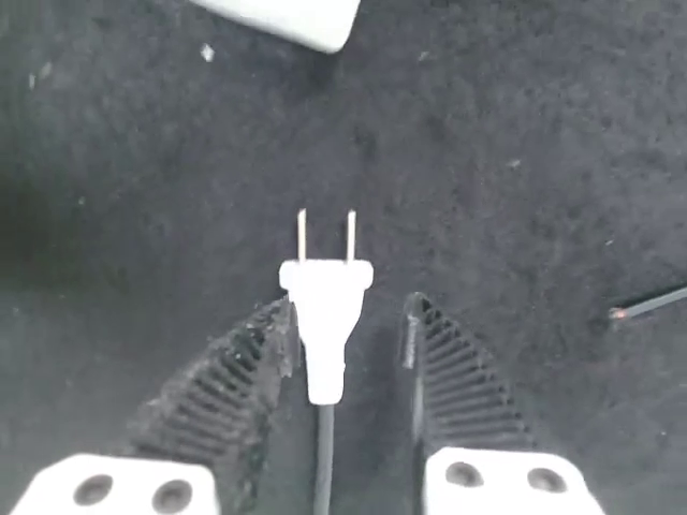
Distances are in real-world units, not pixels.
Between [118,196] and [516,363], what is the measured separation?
0.394 feet

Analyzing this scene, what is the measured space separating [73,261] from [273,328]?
5.9 cm

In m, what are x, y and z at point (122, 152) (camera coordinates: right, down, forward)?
(-0.055, -0.025, 0.125)

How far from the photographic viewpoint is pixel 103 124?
123 mm

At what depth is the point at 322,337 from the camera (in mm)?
125

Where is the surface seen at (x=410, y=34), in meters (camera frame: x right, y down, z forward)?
(0.018, -0.054, 0.123)

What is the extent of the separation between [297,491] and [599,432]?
94 millimetres

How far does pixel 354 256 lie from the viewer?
5.28 inches

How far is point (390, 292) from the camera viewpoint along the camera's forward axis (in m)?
0.137

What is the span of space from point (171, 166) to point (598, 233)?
11.8 centimetres

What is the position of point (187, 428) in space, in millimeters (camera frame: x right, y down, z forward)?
(-26, 31, 85)

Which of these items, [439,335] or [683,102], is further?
[683,102]

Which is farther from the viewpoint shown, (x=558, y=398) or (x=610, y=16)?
(x=558, y=398)

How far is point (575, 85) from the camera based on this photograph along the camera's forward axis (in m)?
0.128

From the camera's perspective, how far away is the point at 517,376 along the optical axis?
14.4cm

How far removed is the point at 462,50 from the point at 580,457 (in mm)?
126

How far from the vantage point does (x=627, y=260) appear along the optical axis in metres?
0.139

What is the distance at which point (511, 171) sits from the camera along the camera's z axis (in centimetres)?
13.2

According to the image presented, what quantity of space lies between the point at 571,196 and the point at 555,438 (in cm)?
7.4

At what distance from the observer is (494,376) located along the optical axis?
0.324 feet
